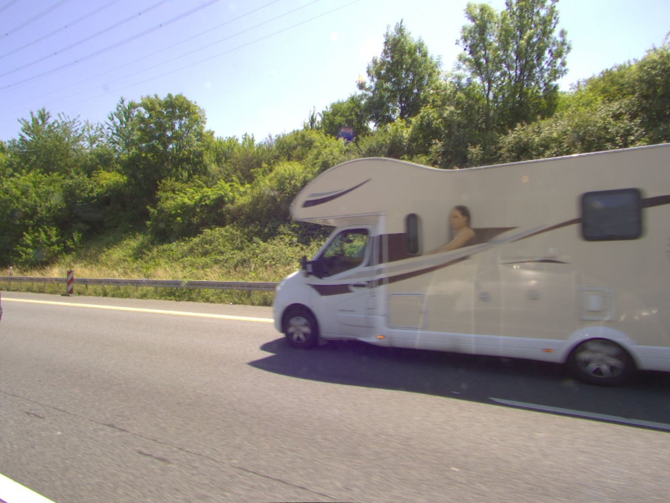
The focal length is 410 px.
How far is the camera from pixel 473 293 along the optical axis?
572 cm

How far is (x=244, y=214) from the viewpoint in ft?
76.4

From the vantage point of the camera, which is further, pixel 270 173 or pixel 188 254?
pixel 270 173

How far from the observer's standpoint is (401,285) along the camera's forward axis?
244 inches

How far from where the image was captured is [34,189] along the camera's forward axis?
31.5 metres

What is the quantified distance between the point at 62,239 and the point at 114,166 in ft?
26.5

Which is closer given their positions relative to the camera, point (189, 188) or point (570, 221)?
point (570, 221)

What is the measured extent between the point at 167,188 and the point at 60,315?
17.7 m

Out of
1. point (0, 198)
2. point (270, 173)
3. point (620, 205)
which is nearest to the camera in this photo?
point (620, 205)

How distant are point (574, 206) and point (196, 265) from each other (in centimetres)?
1812

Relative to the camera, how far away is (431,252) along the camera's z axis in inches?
236

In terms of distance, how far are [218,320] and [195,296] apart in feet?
20.6

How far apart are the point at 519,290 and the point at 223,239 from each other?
60.0 feet

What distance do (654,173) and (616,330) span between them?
5.77 ft

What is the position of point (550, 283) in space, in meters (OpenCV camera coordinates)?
(2.69, 0.39, 5.34)

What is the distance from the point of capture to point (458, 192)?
19.2 feet

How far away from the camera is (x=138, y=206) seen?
32.0 m

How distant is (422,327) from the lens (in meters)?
6.00

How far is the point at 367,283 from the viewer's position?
656 centimetres

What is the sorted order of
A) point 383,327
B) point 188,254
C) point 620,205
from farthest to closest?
1. point 188,254
2. point 383,327
3. point 620,205

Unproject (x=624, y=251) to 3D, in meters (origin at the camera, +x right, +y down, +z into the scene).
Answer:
(3.37, 0.00, 5.00)

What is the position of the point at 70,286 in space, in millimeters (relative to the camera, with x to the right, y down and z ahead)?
(-12728, 1629, 19041)
